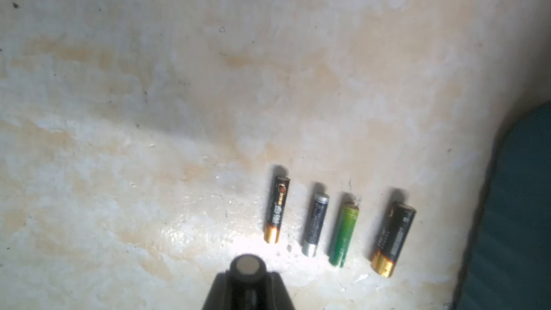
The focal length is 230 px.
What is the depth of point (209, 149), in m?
0.15
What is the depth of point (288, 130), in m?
0.15
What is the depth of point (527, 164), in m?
0.14
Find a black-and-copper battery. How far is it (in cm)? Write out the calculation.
Location: (281, 182)
Opposite edges: (269, 243), (282, 176)
Span in pixels = √((282 − 269)² + (243 − 176)²) = 68 px
True span ≈ 4.4 cm
Distance from the camera = focal length × true span ÷ span in pixels = 230 × 4.4 ÷ 68 = 14.9 cm
